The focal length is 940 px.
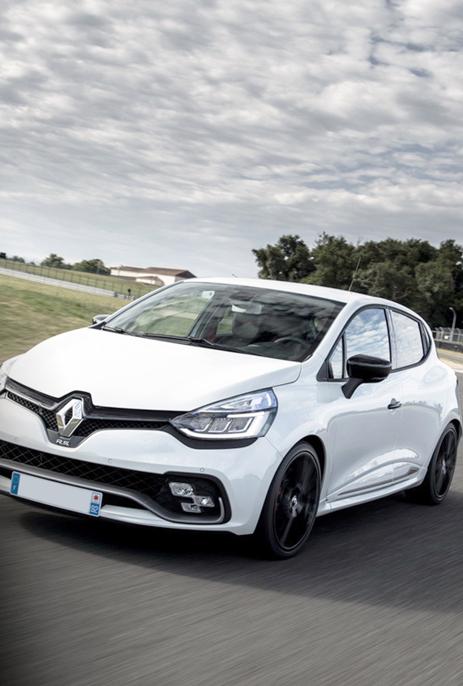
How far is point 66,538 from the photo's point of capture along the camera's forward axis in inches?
194

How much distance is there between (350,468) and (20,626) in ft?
8.79

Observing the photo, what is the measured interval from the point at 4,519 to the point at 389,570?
7.20ft

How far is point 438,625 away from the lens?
14.8ft

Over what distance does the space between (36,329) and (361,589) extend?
51.6 ft

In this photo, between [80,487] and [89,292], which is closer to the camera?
[80,487]

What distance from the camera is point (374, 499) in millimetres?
6371

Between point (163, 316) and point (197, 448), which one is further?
point (163, 316)

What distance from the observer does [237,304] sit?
6301mm

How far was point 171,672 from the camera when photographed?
340 centimetres

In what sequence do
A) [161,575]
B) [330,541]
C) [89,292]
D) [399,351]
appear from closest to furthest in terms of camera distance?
[161,575], [330,541], [399,351], [89,292]

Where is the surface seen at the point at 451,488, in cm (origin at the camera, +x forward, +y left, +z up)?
(841, -197, -130)

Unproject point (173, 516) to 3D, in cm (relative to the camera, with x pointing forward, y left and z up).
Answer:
(465, 29, -86)

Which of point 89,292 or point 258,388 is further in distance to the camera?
point 89,292

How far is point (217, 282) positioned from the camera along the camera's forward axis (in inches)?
266

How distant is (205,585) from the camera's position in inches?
179

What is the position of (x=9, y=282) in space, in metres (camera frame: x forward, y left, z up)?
(48.47, 11.49, 3.15)

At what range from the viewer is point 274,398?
16.3 ft

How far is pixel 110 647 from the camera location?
3557mm

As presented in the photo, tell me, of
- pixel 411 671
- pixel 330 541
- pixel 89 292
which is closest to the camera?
pixel 411 671

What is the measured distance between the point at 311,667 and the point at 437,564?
7.01 feet

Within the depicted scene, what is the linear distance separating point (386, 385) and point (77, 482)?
2522 millimetres

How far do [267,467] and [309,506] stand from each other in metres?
0.67
